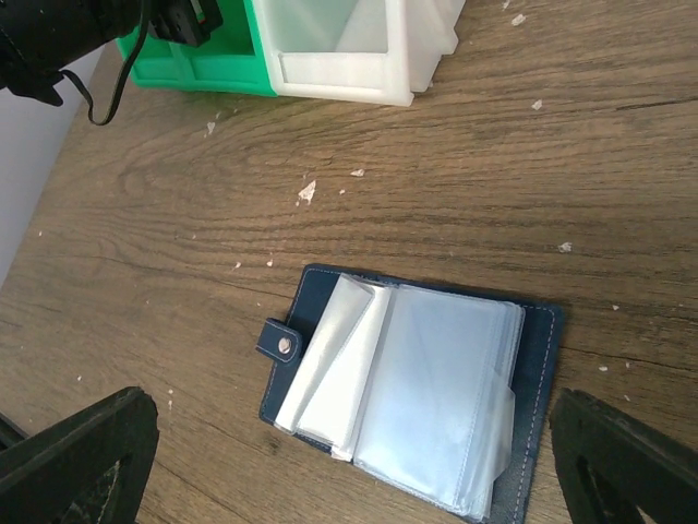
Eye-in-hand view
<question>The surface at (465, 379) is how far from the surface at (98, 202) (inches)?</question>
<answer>18.4 inches.</answer>
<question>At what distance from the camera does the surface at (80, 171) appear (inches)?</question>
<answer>21.5 inches.</answer>
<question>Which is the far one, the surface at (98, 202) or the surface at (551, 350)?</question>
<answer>The surface at (98, 202).</answer>
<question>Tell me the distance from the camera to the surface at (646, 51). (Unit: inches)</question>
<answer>8.4 inches.</answer>
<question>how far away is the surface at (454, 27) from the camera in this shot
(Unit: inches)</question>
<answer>11.2 inches.</answer>
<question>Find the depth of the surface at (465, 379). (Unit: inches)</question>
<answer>7.7 inches.</answer>
